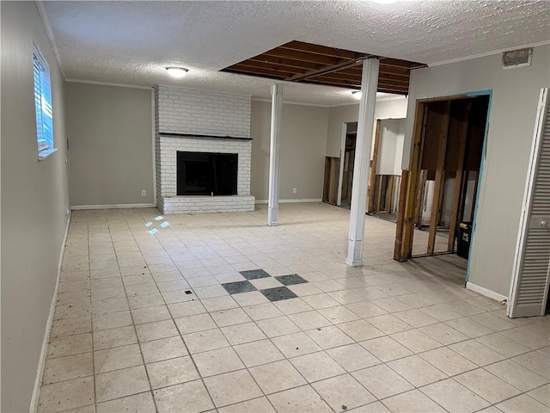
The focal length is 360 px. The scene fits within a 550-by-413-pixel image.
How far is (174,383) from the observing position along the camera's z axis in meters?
2.13

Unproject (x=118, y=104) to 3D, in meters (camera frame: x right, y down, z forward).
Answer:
(-3.07, -1.99, 6.98)

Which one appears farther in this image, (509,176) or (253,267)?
(253,267)

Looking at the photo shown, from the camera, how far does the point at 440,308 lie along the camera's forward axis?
10.9ft

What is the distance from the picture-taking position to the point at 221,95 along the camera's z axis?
7410mm

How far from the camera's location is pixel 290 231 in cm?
608

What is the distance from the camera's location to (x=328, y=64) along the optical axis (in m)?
4.56

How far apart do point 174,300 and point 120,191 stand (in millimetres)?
4800

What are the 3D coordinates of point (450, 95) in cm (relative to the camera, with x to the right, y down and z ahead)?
(198, -125, 402)

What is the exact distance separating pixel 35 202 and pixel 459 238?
16.7 ft

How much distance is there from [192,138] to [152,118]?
94cm

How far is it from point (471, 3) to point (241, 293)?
295 centimetres

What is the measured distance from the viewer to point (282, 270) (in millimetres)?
4156

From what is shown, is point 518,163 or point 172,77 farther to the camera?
point 172,77

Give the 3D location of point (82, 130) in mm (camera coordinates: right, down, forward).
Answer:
(-3652, -1446, 6793)

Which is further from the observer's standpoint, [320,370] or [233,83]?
[233,83]

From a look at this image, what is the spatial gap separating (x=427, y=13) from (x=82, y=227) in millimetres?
5478

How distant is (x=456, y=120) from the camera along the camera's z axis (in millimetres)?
4789

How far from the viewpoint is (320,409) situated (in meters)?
1.97

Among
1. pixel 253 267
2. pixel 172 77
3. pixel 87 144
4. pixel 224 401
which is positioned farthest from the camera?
pixel 87 144

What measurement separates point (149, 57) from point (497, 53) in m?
3.89

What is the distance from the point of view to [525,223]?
3.04 meters

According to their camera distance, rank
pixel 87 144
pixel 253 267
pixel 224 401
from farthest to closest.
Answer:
pixel 87 144, pixel 253 267, pixel 224 401
